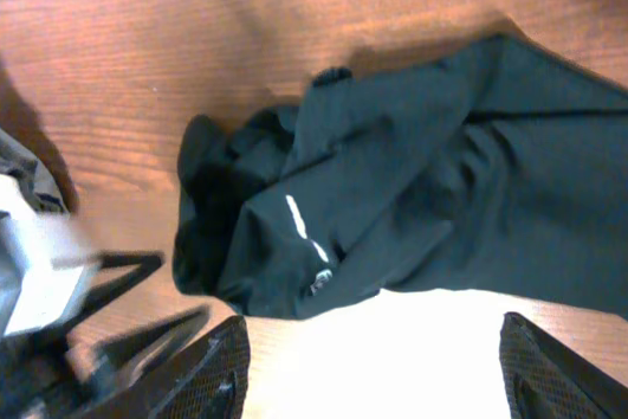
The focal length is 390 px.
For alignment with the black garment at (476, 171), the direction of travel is right.
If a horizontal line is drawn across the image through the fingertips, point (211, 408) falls below it.
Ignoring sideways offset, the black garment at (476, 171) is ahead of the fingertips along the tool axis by 186 millimeters.
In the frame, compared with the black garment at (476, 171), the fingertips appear lower.
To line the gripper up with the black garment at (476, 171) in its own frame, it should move 73 millimeters to the right and 20 millimeters down.
